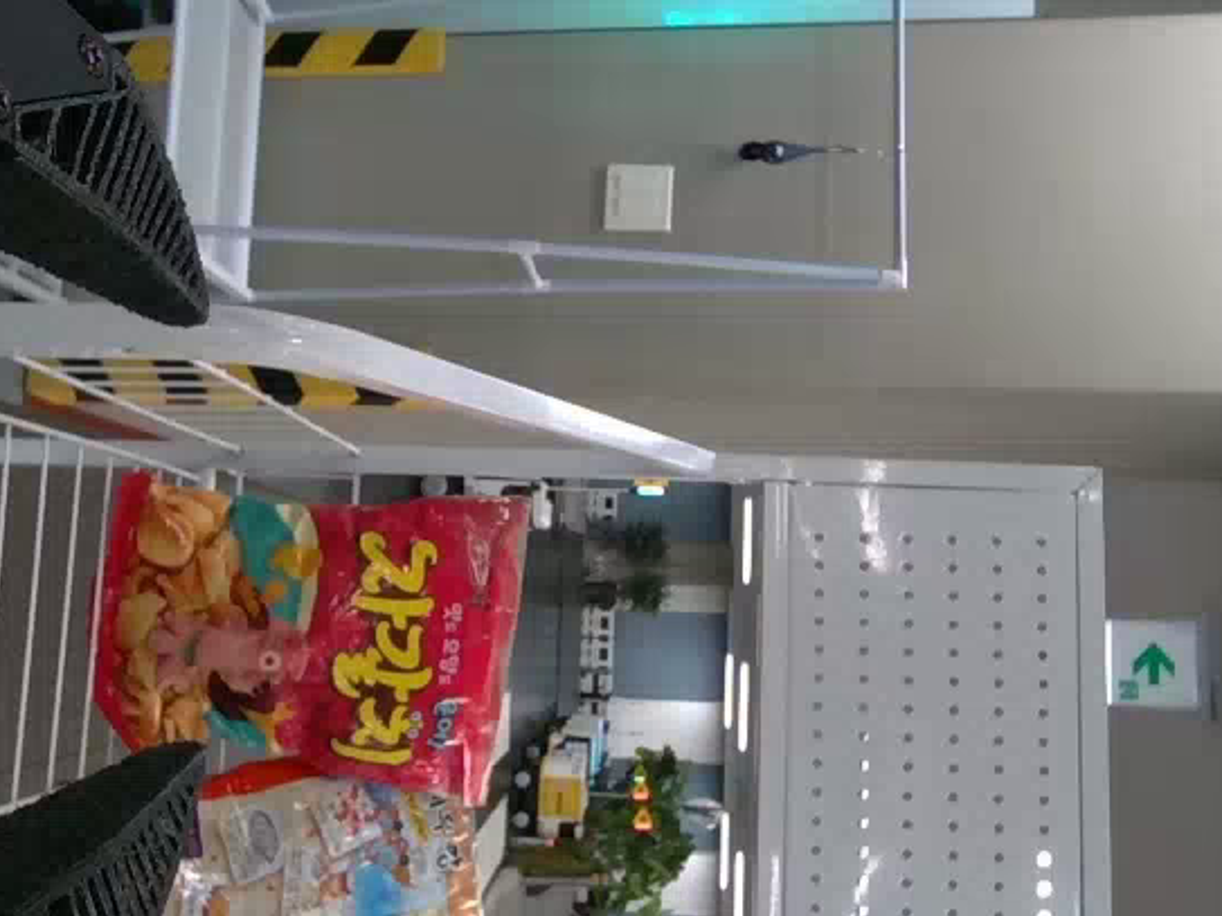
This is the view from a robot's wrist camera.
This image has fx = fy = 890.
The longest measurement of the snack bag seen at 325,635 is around 8.3 inches.
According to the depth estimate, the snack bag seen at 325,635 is 17.2 inches from the camera.
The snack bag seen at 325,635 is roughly 5.2 inches across.
